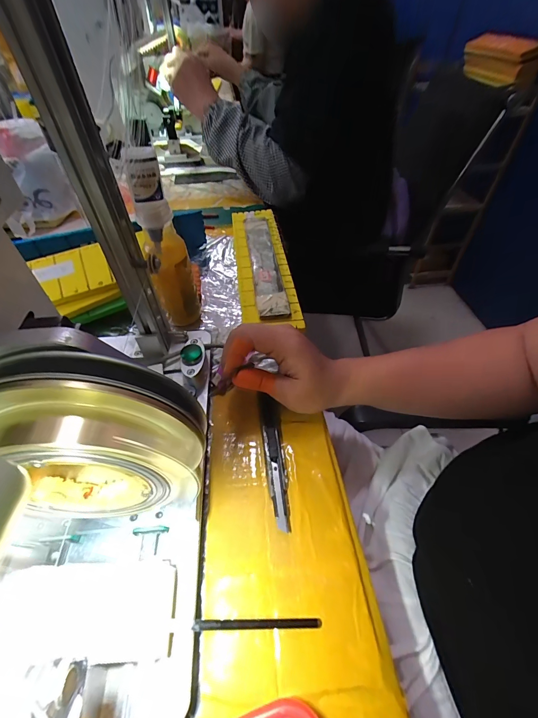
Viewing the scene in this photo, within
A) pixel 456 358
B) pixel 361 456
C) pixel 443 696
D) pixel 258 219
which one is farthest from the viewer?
pixel 258 219

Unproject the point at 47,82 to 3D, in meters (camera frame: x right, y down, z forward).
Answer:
(-0.138, -0.172, 0.201)

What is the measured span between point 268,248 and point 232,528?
424 mm

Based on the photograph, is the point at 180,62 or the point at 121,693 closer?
the point at 121,693

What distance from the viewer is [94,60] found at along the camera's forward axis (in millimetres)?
671

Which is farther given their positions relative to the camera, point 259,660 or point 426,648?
point 426,648

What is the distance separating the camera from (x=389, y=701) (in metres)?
0.21

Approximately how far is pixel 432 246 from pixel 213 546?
159.0 cm

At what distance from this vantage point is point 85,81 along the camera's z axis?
695 millimetres

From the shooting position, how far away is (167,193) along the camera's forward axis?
2.470ft

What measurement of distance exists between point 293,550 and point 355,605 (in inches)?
2.26

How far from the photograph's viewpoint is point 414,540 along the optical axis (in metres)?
0.33

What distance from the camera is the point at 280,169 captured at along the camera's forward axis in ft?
2.14

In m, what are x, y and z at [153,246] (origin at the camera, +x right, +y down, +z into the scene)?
(-0.138, -0.134, 0.387)

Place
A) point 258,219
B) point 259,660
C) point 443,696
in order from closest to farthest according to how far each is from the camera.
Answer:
point 259,660 → point 443,696 → point 258,219

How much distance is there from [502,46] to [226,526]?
132.0 centimetres

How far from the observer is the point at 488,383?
1.165 feet

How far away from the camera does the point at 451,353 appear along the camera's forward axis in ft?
1.22

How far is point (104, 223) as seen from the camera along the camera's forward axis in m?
0.27

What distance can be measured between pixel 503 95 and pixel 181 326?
1.31m

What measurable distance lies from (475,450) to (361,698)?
25.5 centimetres

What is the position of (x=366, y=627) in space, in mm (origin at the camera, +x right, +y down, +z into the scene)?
(71, 197, 238)

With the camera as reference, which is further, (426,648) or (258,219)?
(258,219)
